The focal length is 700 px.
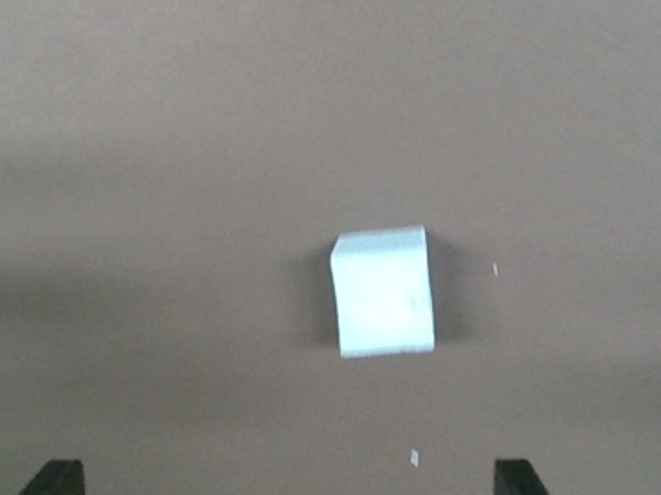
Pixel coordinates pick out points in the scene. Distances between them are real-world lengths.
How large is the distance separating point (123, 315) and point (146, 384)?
0.177 ft

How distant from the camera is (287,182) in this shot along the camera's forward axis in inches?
18.43

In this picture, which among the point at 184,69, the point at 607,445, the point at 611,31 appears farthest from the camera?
the point at 607,445

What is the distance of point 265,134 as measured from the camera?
46.2cm

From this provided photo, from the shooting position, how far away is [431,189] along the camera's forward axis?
46.0 cm

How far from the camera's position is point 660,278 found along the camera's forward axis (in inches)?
18.07

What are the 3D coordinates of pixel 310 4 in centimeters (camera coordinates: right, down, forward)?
(-1.3, -15.5, 44.1)

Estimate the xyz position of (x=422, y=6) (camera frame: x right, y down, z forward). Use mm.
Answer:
(57, -152, 435)

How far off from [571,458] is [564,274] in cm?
13.4

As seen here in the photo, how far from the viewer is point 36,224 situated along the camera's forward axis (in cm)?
49.1

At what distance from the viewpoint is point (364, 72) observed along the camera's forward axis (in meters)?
0.447

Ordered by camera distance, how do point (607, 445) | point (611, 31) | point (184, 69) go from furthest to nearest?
point (607, 445) → point (184, 69) → point (611, 31)

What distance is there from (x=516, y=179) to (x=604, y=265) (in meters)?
0.082

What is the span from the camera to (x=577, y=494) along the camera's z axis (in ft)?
1.635

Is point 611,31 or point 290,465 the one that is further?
point 290,465

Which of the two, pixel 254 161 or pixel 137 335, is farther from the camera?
pixel 137 335

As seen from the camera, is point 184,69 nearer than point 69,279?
Yes

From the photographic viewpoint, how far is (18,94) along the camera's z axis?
1.548 feet

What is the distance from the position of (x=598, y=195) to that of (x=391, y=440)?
0.726 ft

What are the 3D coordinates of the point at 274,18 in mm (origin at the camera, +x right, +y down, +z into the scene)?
(-36, -147, 445)

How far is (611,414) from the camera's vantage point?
1.584ft

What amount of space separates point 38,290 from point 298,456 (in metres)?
0.224

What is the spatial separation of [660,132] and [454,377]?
0.209 meters
